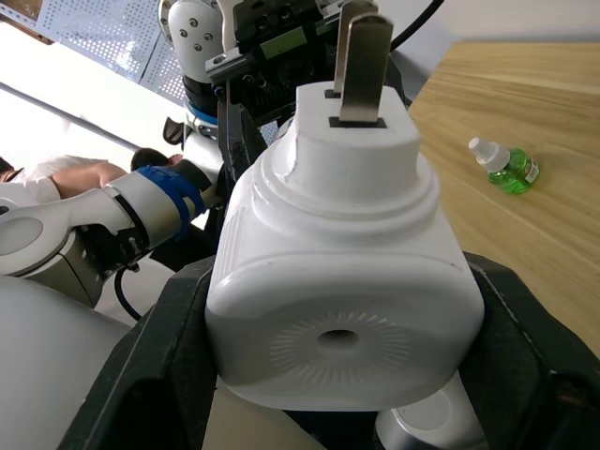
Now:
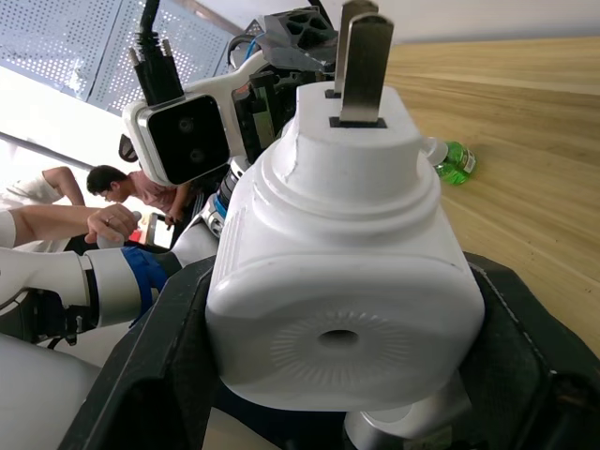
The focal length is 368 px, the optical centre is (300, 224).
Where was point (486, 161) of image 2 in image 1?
[550, 171]
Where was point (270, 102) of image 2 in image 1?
hidden
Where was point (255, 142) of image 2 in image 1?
hidden
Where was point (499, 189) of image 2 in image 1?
[563, 203]
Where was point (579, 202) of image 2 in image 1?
out of view
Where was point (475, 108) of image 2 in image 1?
[543, 114]
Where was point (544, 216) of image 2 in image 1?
out of view
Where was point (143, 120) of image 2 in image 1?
moved
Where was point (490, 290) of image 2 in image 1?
on the gripper
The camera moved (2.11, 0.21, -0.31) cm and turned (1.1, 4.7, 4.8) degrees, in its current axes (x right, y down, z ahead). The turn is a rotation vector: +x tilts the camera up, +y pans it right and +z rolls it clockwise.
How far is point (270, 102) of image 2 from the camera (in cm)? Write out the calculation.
Same point in image 1: hidden, so can't triangulate
Estimated depth ≈ 20.5 cm
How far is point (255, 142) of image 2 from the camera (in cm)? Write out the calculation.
Same point in image 1: hidden, so can't triangulate
Estimated depth ≈ 21.3 cm
